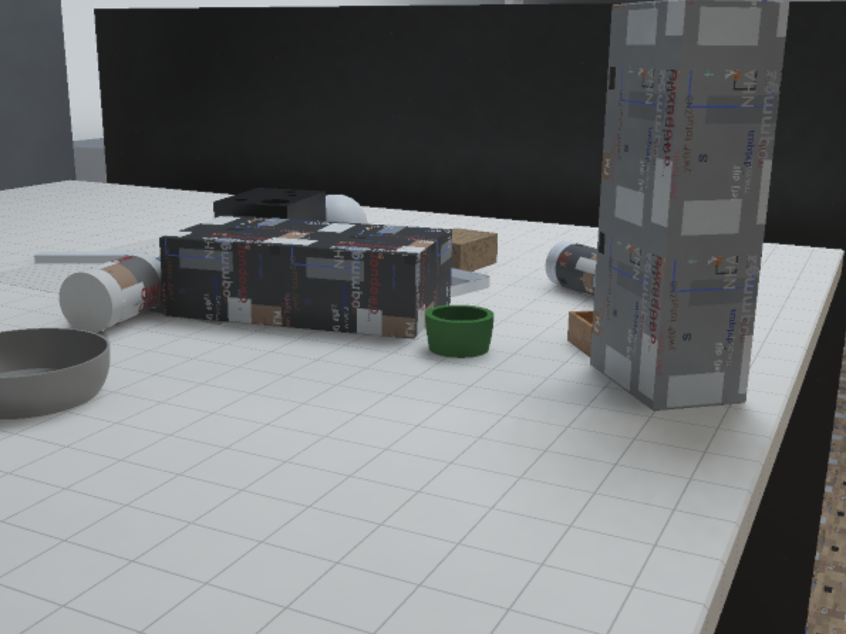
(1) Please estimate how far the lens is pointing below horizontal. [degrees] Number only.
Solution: 15
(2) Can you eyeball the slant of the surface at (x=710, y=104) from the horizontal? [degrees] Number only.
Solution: 90
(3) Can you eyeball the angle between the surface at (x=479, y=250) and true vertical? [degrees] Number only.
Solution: 0
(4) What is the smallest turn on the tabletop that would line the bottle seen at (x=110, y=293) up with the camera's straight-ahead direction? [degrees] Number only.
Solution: 18
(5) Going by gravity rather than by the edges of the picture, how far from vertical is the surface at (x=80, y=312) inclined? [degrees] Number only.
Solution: 0
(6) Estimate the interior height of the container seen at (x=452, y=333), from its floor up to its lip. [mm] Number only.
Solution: 23
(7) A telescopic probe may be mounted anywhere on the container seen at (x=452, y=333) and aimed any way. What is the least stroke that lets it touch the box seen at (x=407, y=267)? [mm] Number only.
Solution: 14
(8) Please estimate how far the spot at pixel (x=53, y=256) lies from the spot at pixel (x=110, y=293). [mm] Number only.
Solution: 286
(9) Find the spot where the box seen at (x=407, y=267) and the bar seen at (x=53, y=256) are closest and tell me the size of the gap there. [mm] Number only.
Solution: 137
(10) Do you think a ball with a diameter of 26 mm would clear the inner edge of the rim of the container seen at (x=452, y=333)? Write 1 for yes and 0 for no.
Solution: 1
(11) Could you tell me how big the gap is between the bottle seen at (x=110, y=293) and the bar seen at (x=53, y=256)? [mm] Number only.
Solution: 151
